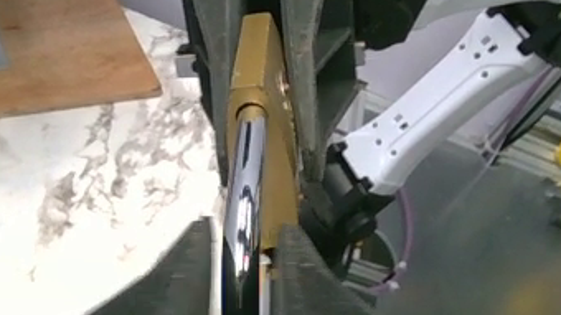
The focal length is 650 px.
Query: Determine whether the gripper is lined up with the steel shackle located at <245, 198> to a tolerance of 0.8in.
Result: yes
